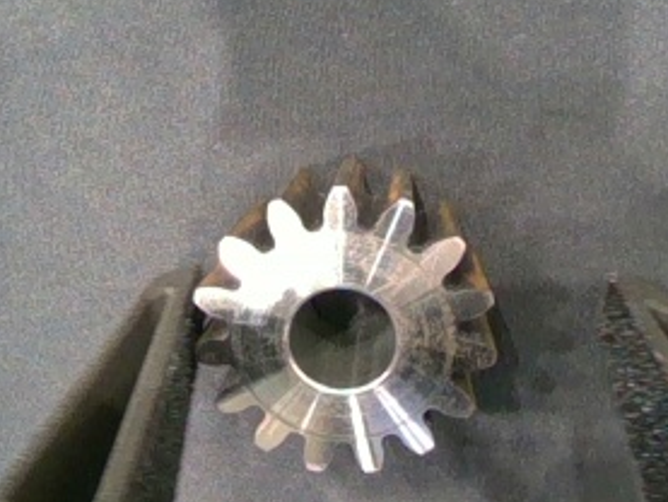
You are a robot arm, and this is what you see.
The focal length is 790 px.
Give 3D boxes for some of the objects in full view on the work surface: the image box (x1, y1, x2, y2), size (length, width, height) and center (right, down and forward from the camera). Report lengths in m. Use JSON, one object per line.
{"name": "silver metal gear", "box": [193, 159, 497, 473], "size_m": [0.039, 0.039, 0.026], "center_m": [0.002, 0.008, 0.118]}

